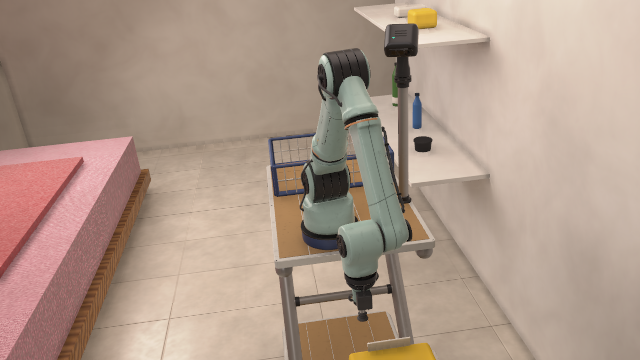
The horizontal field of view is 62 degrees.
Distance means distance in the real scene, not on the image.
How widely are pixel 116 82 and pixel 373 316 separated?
347.2cm

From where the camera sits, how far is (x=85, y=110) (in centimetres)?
488.9

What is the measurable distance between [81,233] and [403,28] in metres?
2.111

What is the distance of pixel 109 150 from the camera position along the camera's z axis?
3825 millimetres

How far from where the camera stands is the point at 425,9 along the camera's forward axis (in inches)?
108.53

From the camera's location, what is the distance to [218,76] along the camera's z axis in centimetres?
491.0

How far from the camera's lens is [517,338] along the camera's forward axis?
2505 millimetres

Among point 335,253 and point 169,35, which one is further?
point 169,35

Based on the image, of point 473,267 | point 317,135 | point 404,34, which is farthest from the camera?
point 473,267

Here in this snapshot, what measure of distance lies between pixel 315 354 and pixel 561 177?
1241 mm

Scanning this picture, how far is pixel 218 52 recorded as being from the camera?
4820mm

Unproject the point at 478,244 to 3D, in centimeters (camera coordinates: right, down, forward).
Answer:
(86.6, 35.3, 291.0)

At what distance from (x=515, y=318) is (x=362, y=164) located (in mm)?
1796

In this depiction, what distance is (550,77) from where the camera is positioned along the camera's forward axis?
77.79 inches

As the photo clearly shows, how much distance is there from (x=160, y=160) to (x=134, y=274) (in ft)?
6.048

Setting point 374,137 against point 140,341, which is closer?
point 374,137

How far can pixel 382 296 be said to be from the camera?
2861 mm

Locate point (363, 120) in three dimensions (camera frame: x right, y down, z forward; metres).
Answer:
(0.089, -0.122, 1.095)

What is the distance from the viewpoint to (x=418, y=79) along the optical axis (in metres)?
3.672

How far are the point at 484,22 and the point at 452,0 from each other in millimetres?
439

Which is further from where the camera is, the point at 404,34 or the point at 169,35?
the point at 169,35

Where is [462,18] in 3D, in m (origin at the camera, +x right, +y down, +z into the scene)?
(0.737, -0.836, 2.755)

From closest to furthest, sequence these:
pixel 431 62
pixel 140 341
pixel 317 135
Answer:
1. pixel 317 135
2. pixel 140 341
3. pixel 431 62
